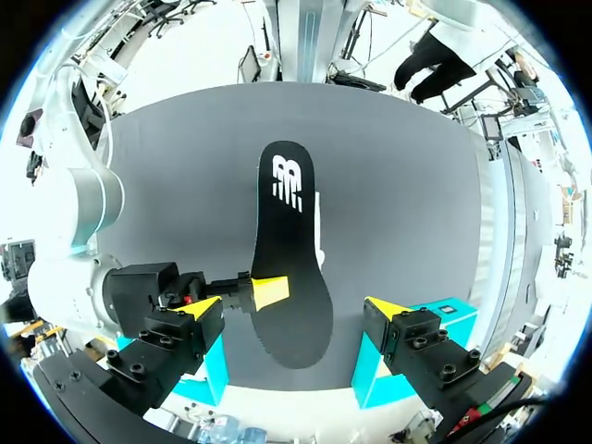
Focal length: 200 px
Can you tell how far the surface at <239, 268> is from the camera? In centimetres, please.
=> ~47.8 cm
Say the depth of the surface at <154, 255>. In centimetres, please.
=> ~47.4 cm
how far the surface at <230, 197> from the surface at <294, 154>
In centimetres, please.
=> ~31.9 cm
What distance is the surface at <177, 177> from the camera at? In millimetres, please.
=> ~468 mm
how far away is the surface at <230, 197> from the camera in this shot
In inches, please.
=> ~18.6 in
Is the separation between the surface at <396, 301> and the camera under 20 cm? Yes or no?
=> No
